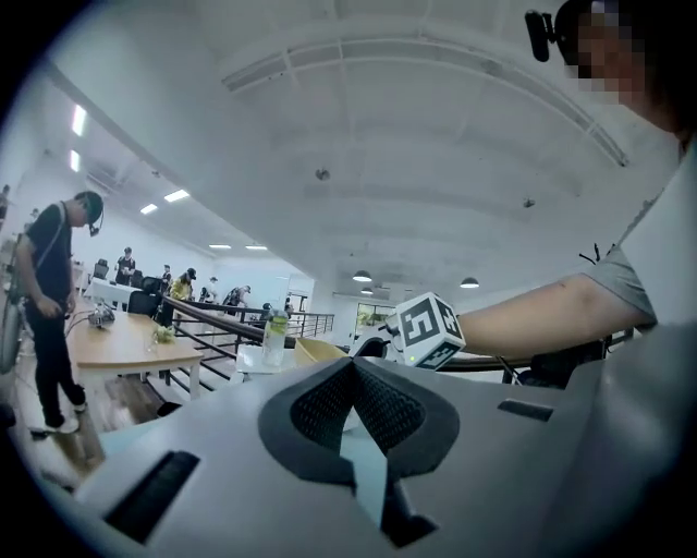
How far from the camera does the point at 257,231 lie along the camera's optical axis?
2.50 meters

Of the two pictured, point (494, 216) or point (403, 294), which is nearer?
point (494, 216)

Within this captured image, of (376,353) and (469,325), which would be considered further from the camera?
(376,353)

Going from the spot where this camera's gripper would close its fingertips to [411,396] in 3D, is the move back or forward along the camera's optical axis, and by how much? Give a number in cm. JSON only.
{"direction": "back", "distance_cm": 5.2}

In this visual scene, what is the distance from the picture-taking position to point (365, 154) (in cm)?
222.6

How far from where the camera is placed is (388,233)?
13.391 feet

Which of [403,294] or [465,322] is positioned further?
[403,294]

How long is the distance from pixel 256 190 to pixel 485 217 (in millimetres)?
4456

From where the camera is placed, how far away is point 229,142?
1362 mm

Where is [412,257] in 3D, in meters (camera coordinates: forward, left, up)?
(4.955, -1.970, 0.606)

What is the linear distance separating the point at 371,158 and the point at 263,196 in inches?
72.08

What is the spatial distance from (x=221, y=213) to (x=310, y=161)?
1.67 metres

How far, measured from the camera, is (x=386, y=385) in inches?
2.87

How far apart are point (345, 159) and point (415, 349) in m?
2.97

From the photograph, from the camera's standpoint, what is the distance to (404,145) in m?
1.99

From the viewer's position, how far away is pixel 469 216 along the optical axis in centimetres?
302.7

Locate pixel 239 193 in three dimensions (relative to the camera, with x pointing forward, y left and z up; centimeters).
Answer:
(183.3, 149.0, 113.0)

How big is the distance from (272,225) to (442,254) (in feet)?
14.92

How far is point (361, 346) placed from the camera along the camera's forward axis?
10.79 inches

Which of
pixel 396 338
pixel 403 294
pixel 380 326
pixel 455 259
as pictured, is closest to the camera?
pixel 396 338

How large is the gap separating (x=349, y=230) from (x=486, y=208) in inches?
125.87

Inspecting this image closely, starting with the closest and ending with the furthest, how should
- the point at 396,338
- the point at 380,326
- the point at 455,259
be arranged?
1. the point at 396,338
2. the point at 380,326
3. the point at 455,259

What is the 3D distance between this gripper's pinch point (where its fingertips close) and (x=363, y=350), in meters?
0.18

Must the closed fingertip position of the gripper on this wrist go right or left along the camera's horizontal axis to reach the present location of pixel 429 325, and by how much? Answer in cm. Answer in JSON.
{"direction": "right", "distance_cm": 9.0}

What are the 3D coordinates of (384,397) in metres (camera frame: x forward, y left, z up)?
(0.071, -0.018, -0.061)

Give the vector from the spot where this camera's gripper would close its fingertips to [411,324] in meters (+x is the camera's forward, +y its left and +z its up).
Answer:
(0.099, -0.075, -0.010)

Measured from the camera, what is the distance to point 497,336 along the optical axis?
18.7 cm
